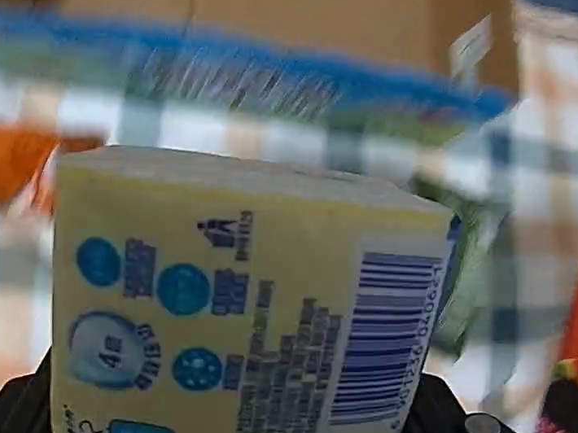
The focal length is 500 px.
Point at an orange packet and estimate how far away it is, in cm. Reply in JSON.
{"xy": [6, 162], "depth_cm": 29.3}
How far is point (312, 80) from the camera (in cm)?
27.6
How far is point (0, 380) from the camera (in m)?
0.274
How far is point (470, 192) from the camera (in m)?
0.355
